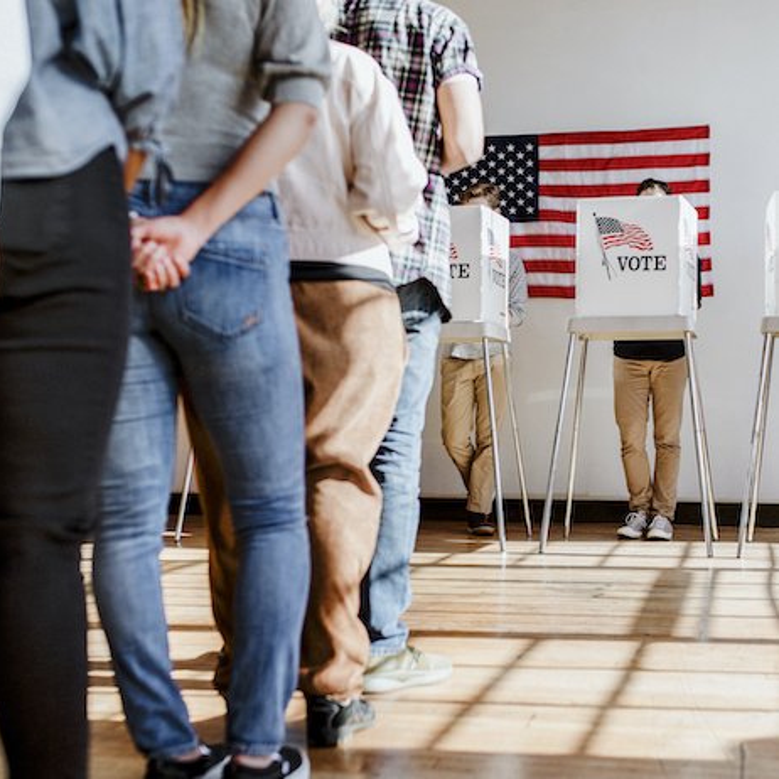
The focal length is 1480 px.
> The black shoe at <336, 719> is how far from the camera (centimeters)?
It's roughly 330.0 centimeters from the lens.
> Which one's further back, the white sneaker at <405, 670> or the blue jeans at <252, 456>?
The white sneaker lies farther out.
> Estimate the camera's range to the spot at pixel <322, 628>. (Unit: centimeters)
Somewhere near 327.9 centimeters.
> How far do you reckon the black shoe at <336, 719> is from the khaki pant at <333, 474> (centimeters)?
Approximately 54.7 centimeters.
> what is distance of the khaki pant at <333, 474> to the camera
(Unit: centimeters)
It's 329.2 centimeters away.
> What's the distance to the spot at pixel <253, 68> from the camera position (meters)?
It's roughly 2.837 meters from the lens.
